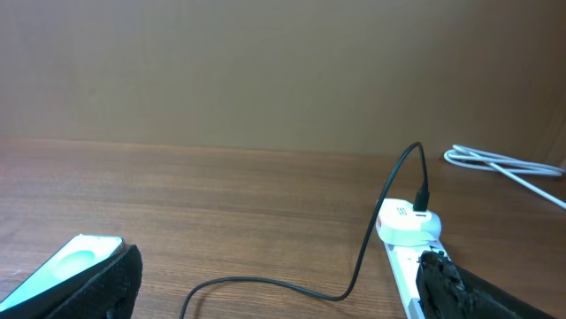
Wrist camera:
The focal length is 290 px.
Query: Distance between the surface at [465, 203] and the surface at [106, 58] please
Measure in centimetres. Round it. Answer in a sentence.
Result: They're about 74 cm apart.
Query: how far the surface at [368, 246] from the surface at [85, 66]
Measure in centimetres. Round it. Tell me briefly.
Result: Estimated: 65 cm.
Query: How far from the camera would you say the surface at [465, 203] is? Measure in centimetres. Round it. Tell me briefly.
Result: Around 47 cm.
Query: The surface at [17, 120] or the surface at [286, 58]: which one is farther away from the camera? Tell me briefly.
Result: Looks like the surface at [17, 120].
Query: Compared with the surface at [106, 58], is the surface at [368, 246] closer to the camera? (Y/N)
Result: Y
Query: Is it more than 90 cm from the camera to the surface at [104, 92]? (Y/N)
Result: N
